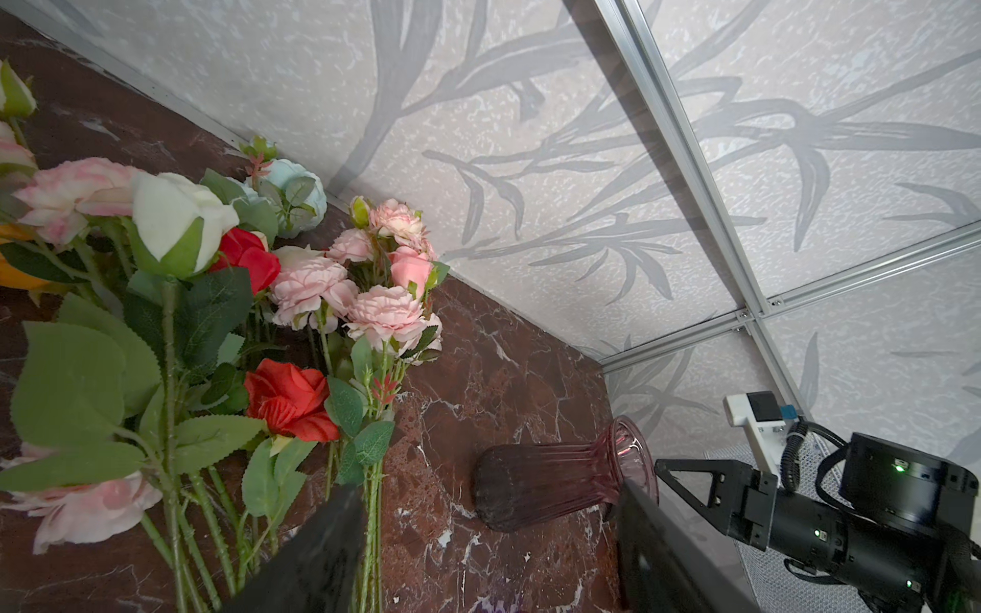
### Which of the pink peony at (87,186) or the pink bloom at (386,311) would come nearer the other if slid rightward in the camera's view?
The pink peony

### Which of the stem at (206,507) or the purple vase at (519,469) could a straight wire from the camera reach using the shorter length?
The stem

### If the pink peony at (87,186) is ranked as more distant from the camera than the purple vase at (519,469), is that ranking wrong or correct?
Wrong

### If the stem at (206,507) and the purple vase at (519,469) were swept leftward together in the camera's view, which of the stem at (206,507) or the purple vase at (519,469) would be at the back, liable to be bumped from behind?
The purple vase

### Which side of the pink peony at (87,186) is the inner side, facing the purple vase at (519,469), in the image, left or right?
Right

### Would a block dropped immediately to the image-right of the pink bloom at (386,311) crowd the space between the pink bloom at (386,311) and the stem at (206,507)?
No

